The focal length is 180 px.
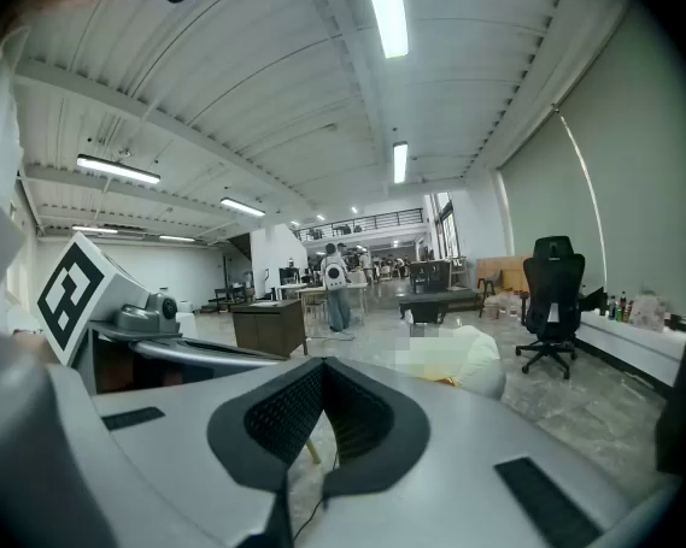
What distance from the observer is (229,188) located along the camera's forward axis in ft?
9.998

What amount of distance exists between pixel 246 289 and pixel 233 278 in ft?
2.189

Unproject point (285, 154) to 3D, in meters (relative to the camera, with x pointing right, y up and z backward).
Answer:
(-0.868, 1.853, -2.401)

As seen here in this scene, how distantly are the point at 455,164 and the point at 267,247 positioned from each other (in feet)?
16.498

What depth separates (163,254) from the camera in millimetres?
3819

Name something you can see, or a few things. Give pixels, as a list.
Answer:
- seat (553,314)

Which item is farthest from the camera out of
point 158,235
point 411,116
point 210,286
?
point 210,286

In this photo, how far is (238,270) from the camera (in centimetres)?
512.1

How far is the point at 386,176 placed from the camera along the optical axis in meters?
3.454

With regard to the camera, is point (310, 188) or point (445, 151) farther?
point (310, 188)

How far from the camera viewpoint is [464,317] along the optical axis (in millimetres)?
3105

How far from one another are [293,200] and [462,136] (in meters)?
3.544

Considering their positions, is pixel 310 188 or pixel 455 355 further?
pixel 310 188

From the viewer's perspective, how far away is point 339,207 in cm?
464.5

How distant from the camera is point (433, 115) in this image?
5.914 ft

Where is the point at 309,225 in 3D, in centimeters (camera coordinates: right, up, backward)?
(-99.2, 143.4, -520.4)

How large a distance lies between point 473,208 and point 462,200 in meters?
0.584

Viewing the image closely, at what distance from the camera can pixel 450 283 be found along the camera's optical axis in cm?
440.0
